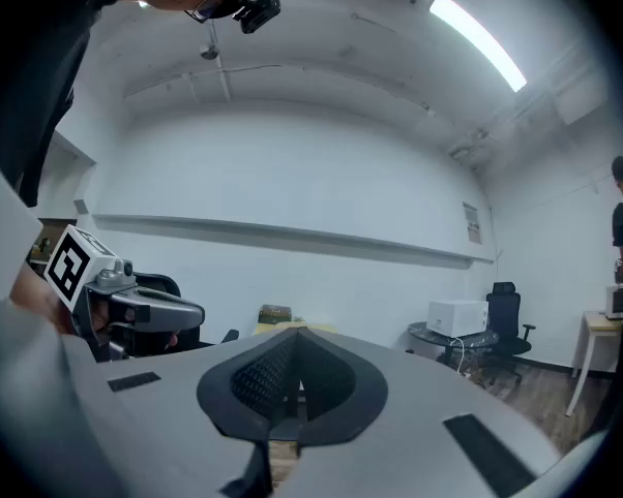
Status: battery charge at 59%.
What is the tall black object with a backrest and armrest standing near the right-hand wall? It is a black office chair.
Say which is nearer to the lens: the spot at pixel <333, 265> or the box seen at <274, 313>. box seen at <274, 313>
How far do you reckon the spot at pixel <251, 307> is from the spot at pixel <203, 252> in m? Number only. 0.62
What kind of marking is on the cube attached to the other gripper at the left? It has a black-and-white square fiducial marker pattern, like an AR tag.
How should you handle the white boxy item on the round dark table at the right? Grip it firmly from both sides and keep it level, taking care not to snag the white cable hanging nearby.
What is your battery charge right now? My battery charge is at 59%.
From the camera, how far is the spot at pixel <255, 147> in m? Number only. 1.25
I need the actual distance from the box seen at <274, 313> to the spot at pixel <333, 265>, not the on-screen one. Answer in m. Number only. 0.63
